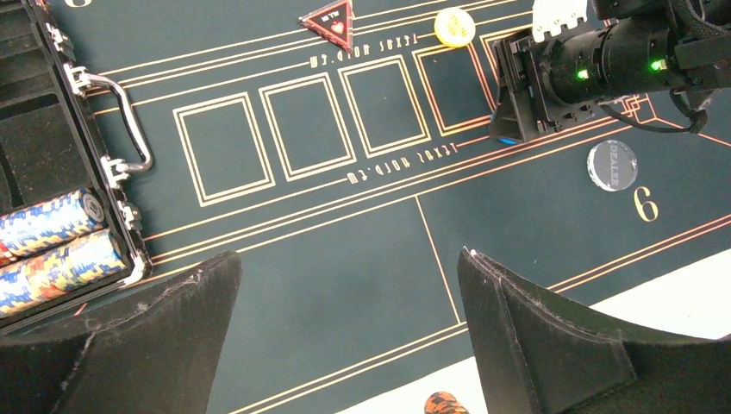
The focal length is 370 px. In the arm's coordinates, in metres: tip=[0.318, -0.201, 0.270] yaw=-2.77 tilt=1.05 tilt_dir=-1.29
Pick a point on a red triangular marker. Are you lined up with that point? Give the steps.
Red triangular marker: at (328, 21)
Going straight down, the gripper lands at: (322, 269)
Gap right in the image ≈ 0.001 m
Gap up in the image ≈ 0.280 m
Image right, in the arm's axes = (cos(yaw), sin(yaw)) = (cos(-2.77), sin(-2.77)) = (-0.932, -0.363)
Image up, in the arm's axes = (-sin(yaw), cos(yaw)) = (0.363, -0.932)
Move = gap right × image right + gap up × image up = 0.001 × (-0.932, -0.363) + 0.280 × (0.363, -0.932) = (0.101, -0.261) m
Goal = tip + move = (0.318, -0.201) + (0.101, -0.261) = (0.419, -0.462) m
Length of the move = √(0.101² + (-0.261)²) = 0.280 m
Lined up (within 0.02 m)? 0.280 ≥ 0.02, so no
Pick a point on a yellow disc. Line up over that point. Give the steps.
Yellow disc: at (452, 21)
Going straight down, the gripper lands at: (322, 269)
Gap right in the image ≈ 0.151 m
Gap up in the image ≈ 0.295 m
Image right, in the arm's axes = (cos(yaw), sin(yaw)) = (cos(-2.77), sin(-2.77)) = (-0.932, -0.363)
Image up, in the arm's axes = (-sin(yaw), cos(yaw)) = (0.363, -0.932)
Move = gap right × image right + gap up × image up = 0.151 × (-0.932, -0.363) + 0.295 × (0.363, -0.932) = (-0.034, -0.330) m
Goal = tip + move = (0.318, -0.201) + (-0.034, -0.330) = (0.284, -0.531) m
Length of the move = √((-0.034)² + (-0.330)²) = 0.332 m
Lined up already (within 0.02 m)? 0.332 ≥ 0.02, so no
